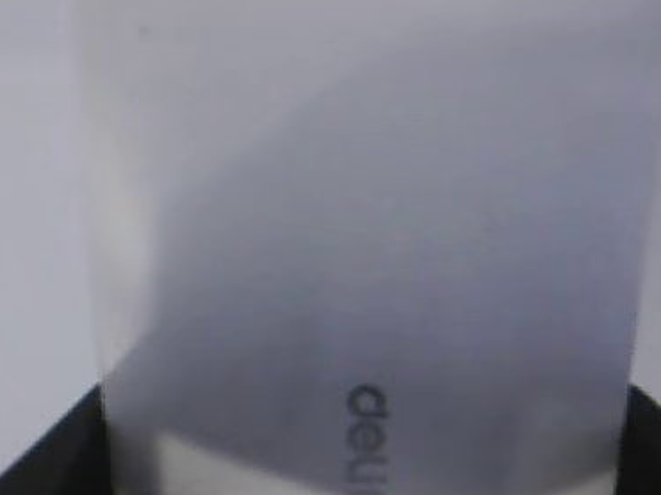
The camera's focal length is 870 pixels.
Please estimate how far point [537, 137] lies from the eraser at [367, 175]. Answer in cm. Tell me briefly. Looks like 1.8 centimeters.
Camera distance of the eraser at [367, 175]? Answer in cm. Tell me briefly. 9.2 centimeters or so.
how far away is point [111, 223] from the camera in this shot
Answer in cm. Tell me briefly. 9.6 centimeters or so.
